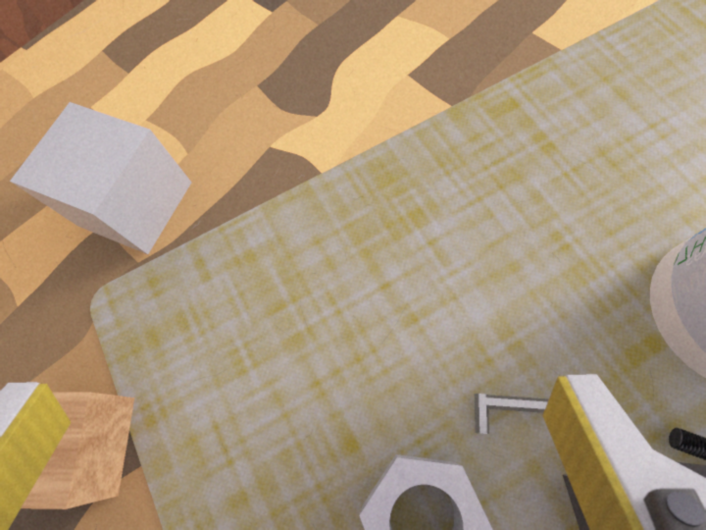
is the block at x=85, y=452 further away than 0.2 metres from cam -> No.
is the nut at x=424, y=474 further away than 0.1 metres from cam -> Yes.
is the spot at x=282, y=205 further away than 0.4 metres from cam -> No.
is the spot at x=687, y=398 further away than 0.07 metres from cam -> Yes.
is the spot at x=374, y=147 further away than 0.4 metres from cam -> No.
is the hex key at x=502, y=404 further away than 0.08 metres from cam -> Yes.
